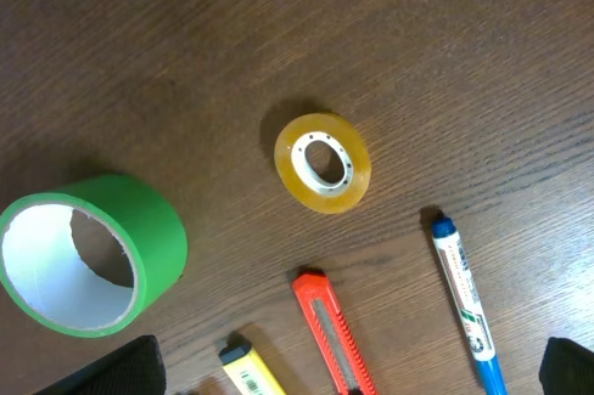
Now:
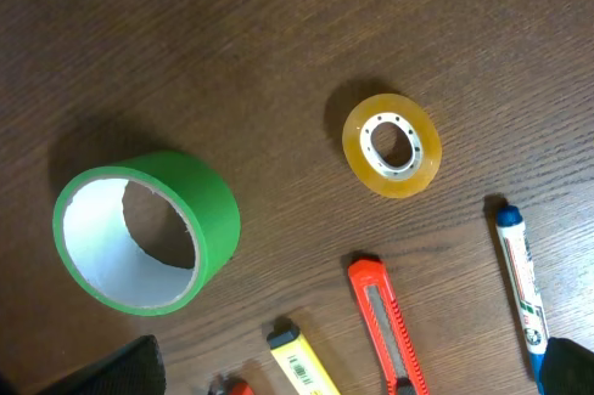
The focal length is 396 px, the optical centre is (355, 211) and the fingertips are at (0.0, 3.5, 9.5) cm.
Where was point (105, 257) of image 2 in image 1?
[49, 280]
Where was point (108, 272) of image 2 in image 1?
[52, 295]
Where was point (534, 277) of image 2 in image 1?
[473, 286]
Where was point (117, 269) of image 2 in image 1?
[62, 291]
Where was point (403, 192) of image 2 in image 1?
[337, 208]
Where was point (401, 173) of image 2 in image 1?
[335, 189]
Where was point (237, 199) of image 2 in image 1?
[182, 219]
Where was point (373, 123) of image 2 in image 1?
[304, 142]
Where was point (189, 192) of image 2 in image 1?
[126, 216]
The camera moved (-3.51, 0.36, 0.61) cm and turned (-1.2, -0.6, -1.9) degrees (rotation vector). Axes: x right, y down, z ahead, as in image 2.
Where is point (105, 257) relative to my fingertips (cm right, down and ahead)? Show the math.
Same point in image 1: (49, 280)
Lens distortion: small
With the camera's turn undone = (49, 280) rotated by (1.2, 0.6, 1.9) degrees = (55, 261)
Shift in x = 55 − 105 = -50 px
Pixels from centre = 55 − 355 = -300 px
Depth = (focal length × move right − pixels from centre × move ahead) ÷ shift = (396 × (-3.51) − (-300) × 0.61) ÷ (-50) = (-1389.96 − (-183)) ÷ (-50) = -1206.96 ÷ (-50) = 24.1 cm
Right of the camera = (x − centre x) × depth ÷ focal length = (105 − 355) × 24.1 ÷ 396 = -15.2 cm
Down from the camera = (y − centre y) × depth ÷ focal length = (257 − 211) × 24.1 ÷ 396 = 2.8 cm
Offset = (right, down, depth) − fingertips = (-15.2, 2.8, 24.1) − (0.0, 3.5, 9.5) = (-15.2, -0.7, 14.6) cm
Between the fingers? no
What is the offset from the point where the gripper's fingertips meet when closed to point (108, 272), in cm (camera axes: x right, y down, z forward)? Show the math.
Same point in image 1: (52, 295)
Lens distortion: small
With the camera's turn undone = (52, 295) rotated by (1.2, 0.6, 1.9) degrees = (57, 276)
Shift in x = 57 − 108 = -51 px
Pixels from centre = 57 − 355 = -298 px
Depth = (focal length × move right − pixels from centre × move ahead) ÷ shift = (396 × (-3.51) − (-298) × 0.61) ÷ (-51) = (-1389.96 − (-181.78)) ÷ (-51) = -1208.18 ÷ (-51) = 23.7 cm
Right of the camera = (x − centre x) × depth ÷ focal length = (108 − 355) × 23.7 ÷ 396 = -14.8 cm
Down from the camera = (y − centre y) × depth ÷ focal length = (272 − 211) × 23.7 ÷ 396 = 3.7 cm
Offset = (right, down, depth) − fingertips = (-14.8, 3.7, 23.7) − (0.0, 3.5, 9.5) = (-14.8, 0.2, 14.2) cm
Between the fingers? no
